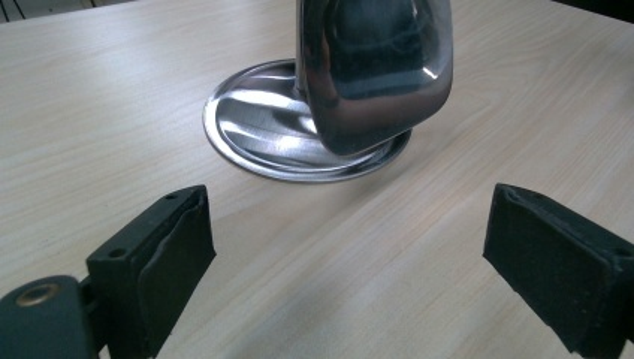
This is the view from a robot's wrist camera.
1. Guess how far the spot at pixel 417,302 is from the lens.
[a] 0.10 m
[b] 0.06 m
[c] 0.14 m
[c] 0.14 m
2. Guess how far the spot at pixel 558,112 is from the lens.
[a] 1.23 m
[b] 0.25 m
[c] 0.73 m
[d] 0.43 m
[b] 0.25 m
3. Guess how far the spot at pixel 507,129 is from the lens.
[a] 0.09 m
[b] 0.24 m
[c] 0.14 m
[b] 0.24 m
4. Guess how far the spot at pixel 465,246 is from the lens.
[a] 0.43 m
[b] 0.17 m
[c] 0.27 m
[b] 0.17 m
